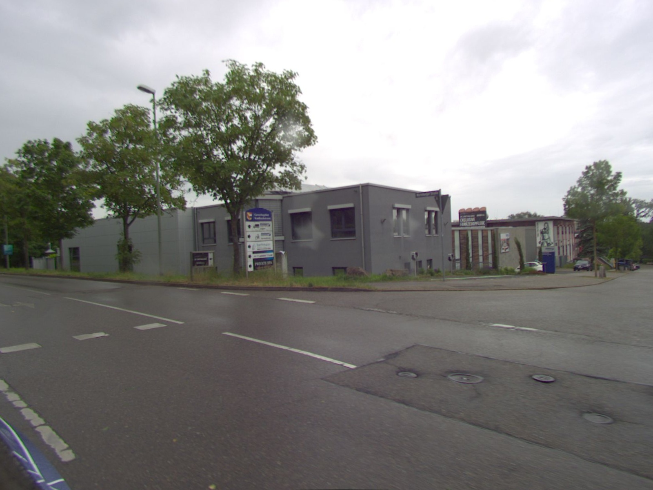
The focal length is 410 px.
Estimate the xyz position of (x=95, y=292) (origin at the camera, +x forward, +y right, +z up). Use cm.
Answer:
(1510, -831, -167)

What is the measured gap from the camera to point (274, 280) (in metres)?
15.4

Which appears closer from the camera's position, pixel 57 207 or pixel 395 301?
pixel 395 301

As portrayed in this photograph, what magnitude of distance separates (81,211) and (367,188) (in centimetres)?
1960

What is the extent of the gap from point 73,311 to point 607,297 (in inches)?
539

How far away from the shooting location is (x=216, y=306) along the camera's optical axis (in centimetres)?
1045

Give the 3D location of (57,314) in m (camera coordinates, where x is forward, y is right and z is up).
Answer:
(10.09, -6.44, -1.62)

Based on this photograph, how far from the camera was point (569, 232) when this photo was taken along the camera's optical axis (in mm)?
75514

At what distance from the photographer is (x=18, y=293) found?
1576 centimetres

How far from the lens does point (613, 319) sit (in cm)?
722

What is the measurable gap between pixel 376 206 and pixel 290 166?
8.47 meters

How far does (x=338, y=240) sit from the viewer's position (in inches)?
1013

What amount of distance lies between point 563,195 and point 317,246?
1798cm

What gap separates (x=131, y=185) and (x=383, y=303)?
1581 cm

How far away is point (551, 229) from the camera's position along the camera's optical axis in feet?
209

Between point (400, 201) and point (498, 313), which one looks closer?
point (498, 313)

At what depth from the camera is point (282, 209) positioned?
28700 millimetres

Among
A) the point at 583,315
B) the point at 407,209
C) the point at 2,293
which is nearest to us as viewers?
the point at 583,315

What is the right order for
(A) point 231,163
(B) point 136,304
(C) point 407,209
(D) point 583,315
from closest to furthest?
(D) point 583,315 → (B) point 136,304 → (A) point 231,163 → (C) point 407,209

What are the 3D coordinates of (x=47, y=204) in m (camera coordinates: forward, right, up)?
(28.31, -18.74, 2.67)

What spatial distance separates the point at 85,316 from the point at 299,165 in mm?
10111

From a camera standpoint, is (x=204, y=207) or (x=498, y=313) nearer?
(x=498, y=313)

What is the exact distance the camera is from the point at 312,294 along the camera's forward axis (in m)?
12.6
